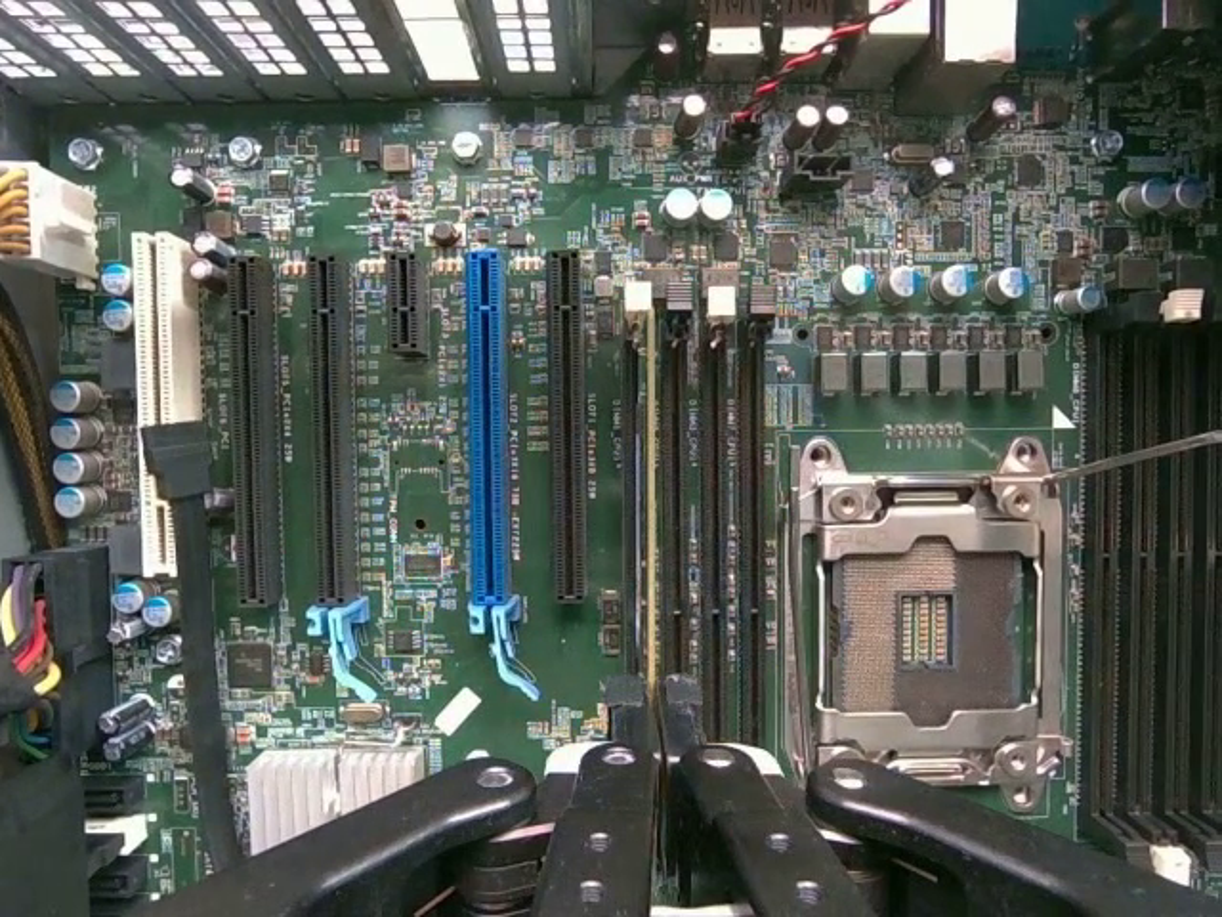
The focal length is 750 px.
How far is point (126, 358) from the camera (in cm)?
19.5
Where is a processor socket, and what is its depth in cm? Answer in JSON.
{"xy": [923, 621], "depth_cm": 20.2}
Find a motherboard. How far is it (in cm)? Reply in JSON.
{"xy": [579, 392], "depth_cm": 19.9}
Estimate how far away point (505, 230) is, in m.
0.200
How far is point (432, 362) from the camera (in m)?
0.201
